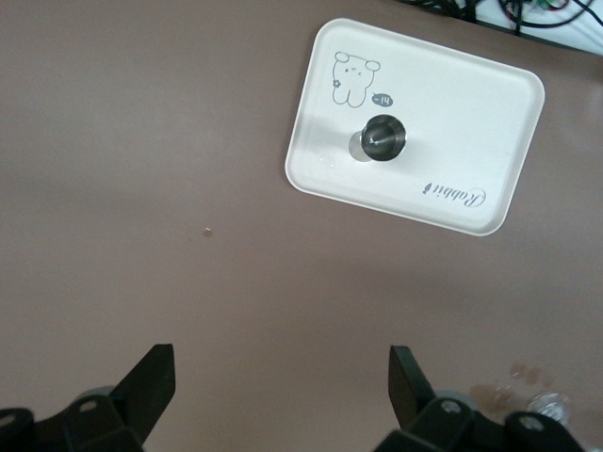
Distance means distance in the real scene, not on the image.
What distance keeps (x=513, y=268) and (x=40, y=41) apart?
2.295 ft

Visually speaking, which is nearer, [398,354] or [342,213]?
[398,354]

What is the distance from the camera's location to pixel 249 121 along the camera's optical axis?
47.9cm

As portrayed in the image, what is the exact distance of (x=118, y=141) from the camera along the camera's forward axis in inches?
18.81

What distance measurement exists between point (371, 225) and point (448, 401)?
0.405 metres

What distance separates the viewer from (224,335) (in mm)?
524

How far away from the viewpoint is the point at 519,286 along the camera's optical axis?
525 millimetres

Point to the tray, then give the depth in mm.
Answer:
[325, 160], 488 mm

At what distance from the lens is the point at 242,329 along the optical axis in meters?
0.523

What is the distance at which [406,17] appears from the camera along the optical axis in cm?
46.4

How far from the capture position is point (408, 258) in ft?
1.686

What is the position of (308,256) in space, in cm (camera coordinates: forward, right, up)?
(51.0, 0.6, -3.7)

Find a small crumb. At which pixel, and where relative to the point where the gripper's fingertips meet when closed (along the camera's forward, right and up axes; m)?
(206, 233), offset (0.336, -0.123, 0.058)

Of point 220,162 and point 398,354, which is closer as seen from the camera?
point 398,354

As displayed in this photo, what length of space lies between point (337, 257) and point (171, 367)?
1.236 ft

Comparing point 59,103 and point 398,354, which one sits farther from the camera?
point 59,103

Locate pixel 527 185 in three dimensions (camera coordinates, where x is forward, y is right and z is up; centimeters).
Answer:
(50.2, 30.8, 6.1)

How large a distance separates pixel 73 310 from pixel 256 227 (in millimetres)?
287

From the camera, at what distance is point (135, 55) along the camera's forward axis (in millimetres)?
462
